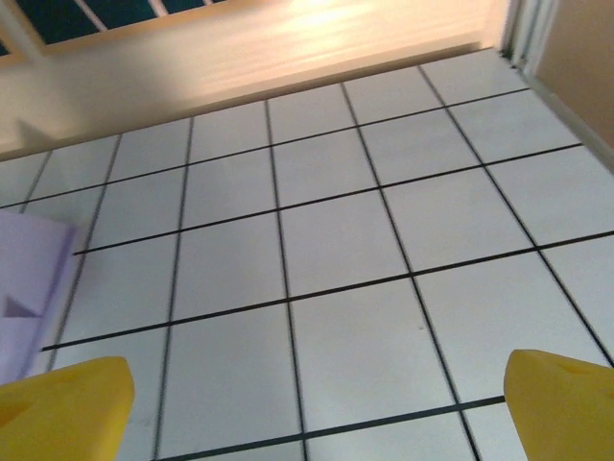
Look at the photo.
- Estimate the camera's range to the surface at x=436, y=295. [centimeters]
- 28.5 centimeters
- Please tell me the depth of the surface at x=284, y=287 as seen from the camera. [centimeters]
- 31.2 centimeters
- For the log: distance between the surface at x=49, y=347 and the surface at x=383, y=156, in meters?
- 0.350 meters
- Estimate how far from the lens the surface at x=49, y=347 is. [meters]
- 0.315 meters
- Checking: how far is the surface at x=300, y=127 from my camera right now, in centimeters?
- 44.3 centimeters
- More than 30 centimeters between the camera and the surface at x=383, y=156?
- yes
